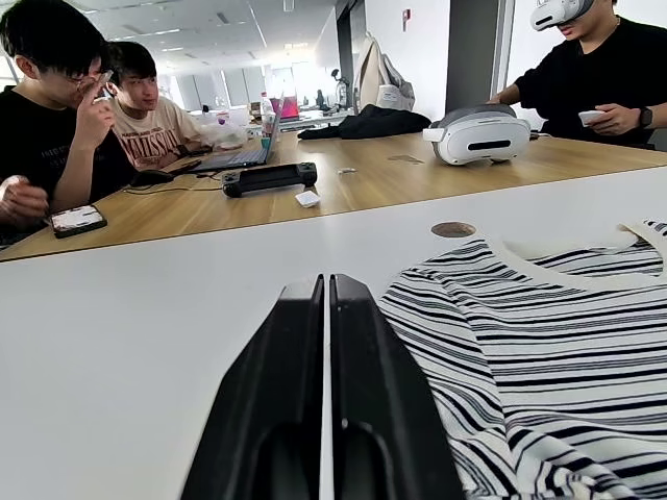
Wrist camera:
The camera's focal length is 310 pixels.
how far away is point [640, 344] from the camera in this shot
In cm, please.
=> About 19.8 centimeters.
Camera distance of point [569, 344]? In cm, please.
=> About 20.5 centimeters.
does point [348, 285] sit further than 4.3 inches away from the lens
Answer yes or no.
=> No
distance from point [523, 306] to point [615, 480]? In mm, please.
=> It's about 130 millimeters.
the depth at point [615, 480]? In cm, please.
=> Close to 13.1 centimeters.
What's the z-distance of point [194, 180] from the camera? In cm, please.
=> About 83.2 centimeters.
